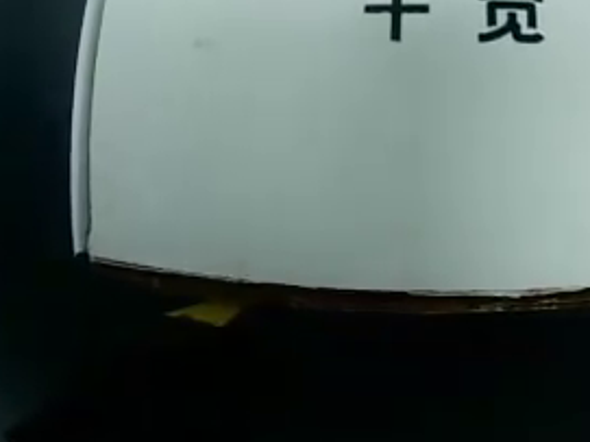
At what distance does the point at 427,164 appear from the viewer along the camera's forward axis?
94mm

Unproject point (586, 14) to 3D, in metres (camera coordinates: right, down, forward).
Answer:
(0.063, -0.046, 0.079)

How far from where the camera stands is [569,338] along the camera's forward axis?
0.370ft

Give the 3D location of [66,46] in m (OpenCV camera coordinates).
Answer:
(-0.102, -0.064, 0.167)

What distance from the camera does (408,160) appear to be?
9.5 cm

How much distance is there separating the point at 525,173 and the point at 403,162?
0.087ft

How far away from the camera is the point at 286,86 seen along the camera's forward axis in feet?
0.329

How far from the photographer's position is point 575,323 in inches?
4.38

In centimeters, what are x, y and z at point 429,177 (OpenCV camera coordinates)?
(2.9, -0.9, 9.4)

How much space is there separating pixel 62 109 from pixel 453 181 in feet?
0.514

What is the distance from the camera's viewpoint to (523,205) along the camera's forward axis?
0.292 ft

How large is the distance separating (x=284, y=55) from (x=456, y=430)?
11.6cm

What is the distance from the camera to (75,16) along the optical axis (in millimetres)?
165

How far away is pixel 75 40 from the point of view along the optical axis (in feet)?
0.543

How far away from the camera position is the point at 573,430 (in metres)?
0.115
